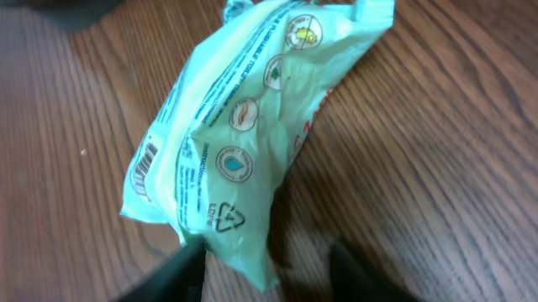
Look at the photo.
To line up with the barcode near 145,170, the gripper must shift left.
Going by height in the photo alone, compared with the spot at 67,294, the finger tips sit higher.
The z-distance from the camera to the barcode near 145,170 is 10 cm.
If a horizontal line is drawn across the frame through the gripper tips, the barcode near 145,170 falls above it.
